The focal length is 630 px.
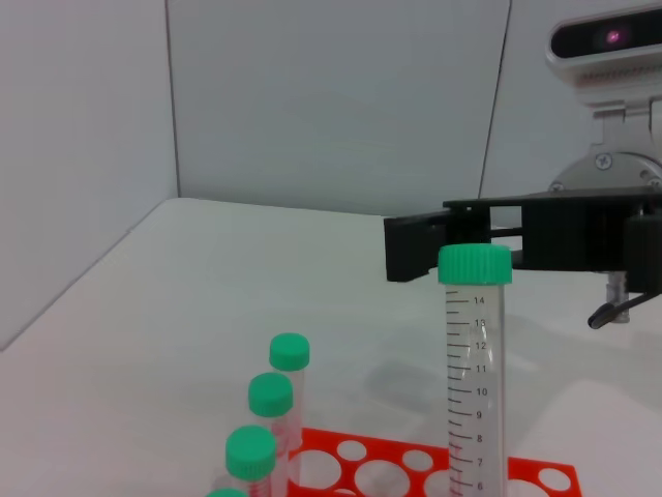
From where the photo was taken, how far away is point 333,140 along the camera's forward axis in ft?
2.493

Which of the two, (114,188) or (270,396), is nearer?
(270,396)

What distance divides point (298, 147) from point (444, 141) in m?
0.175

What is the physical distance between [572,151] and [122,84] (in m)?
0.503

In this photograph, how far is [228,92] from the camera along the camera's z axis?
0.748 metres

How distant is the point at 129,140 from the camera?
0.666 meters

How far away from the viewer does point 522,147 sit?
0.742 m

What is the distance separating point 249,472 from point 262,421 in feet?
0.134

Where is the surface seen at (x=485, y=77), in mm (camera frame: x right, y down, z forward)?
(181, -195, 712)

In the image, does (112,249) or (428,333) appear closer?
(428,333)

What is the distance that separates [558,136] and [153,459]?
56.6 centimetres

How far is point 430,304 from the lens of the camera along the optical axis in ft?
1.955

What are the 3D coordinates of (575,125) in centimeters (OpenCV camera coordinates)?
(28.7, -14.3, 72.4)

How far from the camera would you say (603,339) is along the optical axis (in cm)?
56.2

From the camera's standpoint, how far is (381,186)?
2.558ft

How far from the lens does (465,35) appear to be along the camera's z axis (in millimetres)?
695
